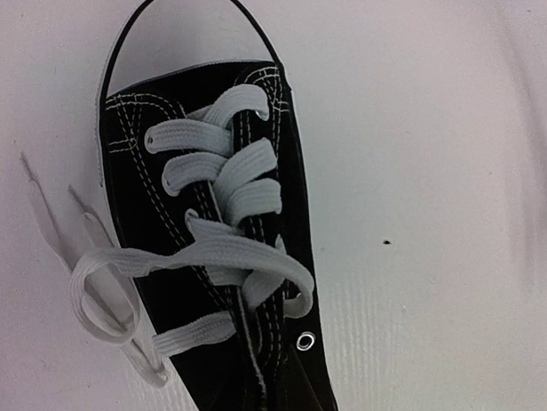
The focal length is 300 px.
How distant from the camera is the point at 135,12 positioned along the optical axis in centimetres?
16.7

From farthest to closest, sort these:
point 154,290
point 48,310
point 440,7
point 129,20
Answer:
point 440,7
point 129,20
point 48,310
point 154,290

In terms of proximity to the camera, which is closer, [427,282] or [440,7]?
[427,282]

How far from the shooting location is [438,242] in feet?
0.66

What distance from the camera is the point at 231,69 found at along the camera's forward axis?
101 millimetres

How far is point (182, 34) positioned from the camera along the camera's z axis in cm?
17.0

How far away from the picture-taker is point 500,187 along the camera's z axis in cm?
21.9

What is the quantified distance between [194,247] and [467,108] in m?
0.25

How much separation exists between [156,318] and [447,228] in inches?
8.02

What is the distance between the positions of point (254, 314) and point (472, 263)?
0.21 meters

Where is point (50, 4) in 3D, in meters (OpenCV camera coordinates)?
(-0.174, -0.156, 0.153)

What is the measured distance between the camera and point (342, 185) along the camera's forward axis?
0.19 metres

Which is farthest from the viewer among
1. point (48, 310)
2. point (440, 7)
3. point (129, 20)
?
point (440, 7)

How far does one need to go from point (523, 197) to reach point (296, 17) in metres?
0.27

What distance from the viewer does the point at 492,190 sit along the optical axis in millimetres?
216

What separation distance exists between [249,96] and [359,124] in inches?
4.69

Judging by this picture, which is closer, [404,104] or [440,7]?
[404,104]

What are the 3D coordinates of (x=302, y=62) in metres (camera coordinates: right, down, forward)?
(0.020, -0.096, 0.188)

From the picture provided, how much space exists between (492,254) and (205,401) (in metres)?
0.24

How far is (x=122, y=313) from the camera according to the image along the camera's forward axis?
0.507ft

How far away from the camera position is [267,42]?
0.18m

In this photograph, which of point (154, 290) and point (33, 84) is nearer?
point (154, 290)

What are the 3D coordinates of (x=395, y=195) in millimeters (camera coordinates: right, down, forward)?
(83, -7, 194)
